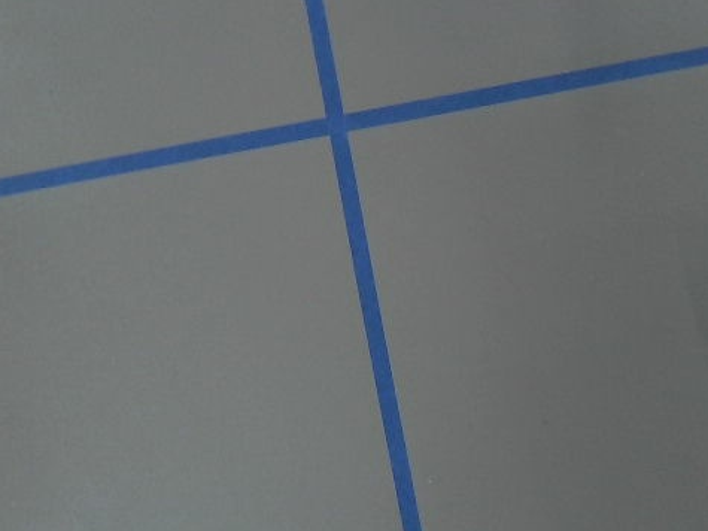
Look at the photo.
Point column 367, row 273 lies at roughly 15.4in from the camera.
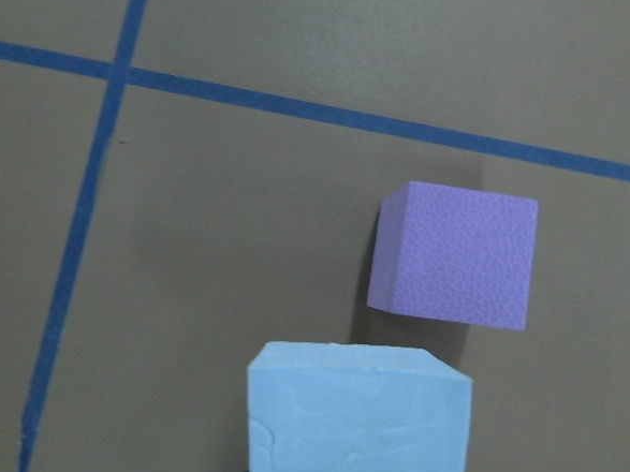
Point column 135, row 265 lies at roughly 10.6in from the camera.
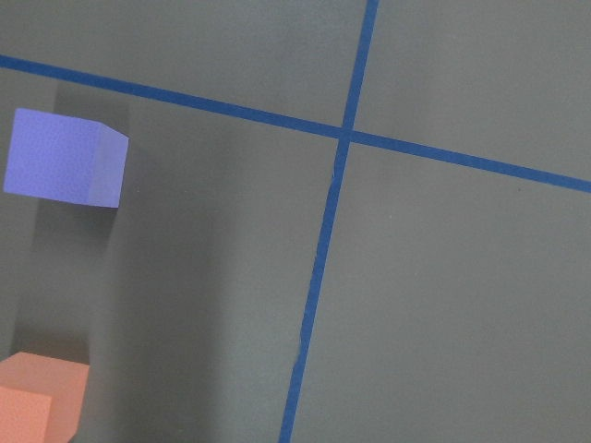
Point column 280, row 263 lies at roughly 14.8in from the camera.
